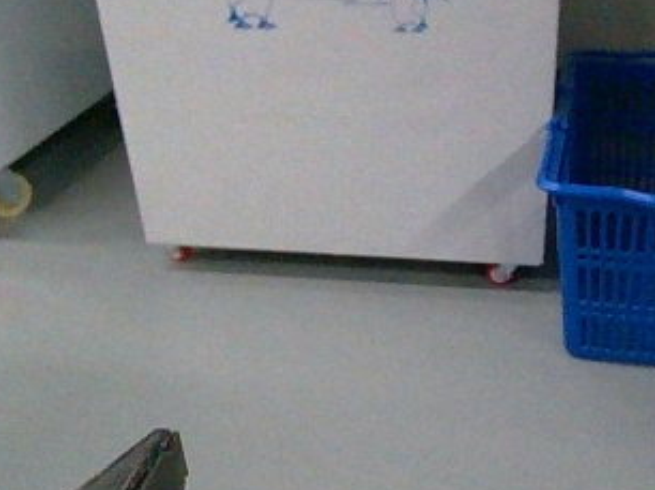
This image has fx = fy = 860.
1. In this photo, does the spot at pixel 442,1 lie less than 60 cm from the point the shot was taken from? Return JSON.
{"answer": false}
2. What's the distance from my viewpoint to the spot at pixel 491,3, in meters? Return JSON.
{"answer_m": 0.885}
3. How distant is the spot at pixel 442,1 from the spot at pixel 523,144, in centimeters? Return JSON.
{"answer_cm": 18.6}
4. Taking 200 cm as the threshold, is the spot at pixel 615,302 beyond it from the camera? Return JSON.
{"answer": false}
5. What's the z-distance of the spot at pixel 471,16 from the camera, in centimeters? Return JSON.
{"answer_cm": 89.5}
